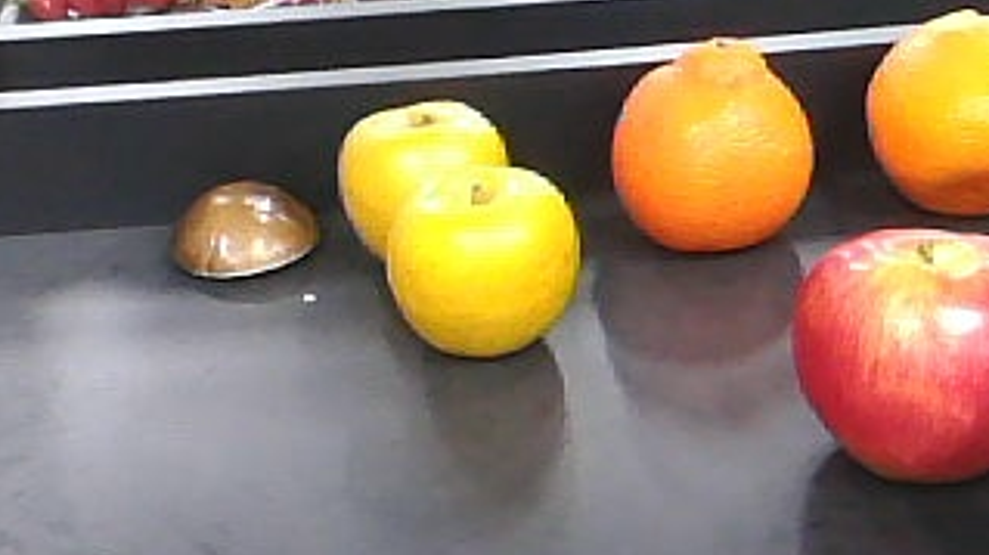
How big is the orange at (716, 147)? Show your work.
Physical size ≈ 9.2 cm
Opposite edges: (621, 196), (801, 105)
Size in pixels = √((801 − 621)² + (196 − 105)²) = 202 px
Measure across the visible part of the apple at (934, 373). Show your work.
Physical size ≈ 9.1 cm
Opposite edges: (934, 230), (934, 482)
Size in pixels = 482 − 230 = 252 px
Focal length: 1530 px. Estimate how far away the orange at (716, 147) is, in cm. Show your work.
Distance = focal length × physical size / size in pixels = 1530 × 9.2 / 202 = 69.7 cm
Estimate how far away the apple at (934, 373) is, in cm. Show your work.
Distance = focal length × physical size / size in pixels = 1530 × 9.1 / 252 = 55.2 cm
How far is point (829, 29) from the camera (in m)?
0.87
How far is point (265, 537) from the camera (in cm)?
55.5
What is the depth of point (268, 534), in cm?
55.7
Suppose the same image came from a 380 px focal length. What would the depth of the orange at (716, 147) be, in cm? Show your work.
Distance = focal length × physical size / size in pixels = 380 × 9.2 / 202 = 17.3 cm
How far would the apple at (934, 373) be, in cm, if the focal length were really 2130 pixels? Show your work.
Distance = focal length × physical size / size in pixels = 2130 × 9.1 / 252 = 76.9 cm
